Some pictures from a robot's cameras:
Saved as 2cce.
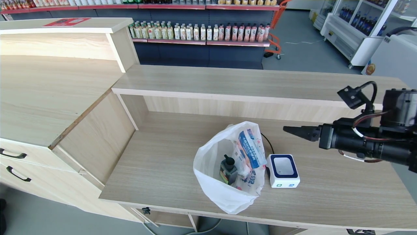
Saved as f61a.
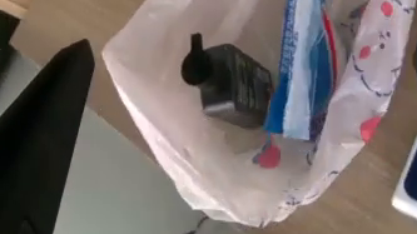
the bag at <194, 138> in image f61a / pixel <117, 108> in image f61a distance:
6 inches
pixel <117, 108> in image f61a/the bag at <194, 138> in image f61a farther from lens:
Pixel <117, 108> in image f61a
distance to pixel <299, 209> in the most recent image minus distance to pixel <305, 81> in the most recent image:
3 inches
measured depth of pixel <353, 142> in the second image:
13 inches
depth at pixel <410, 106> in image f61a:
15 inches
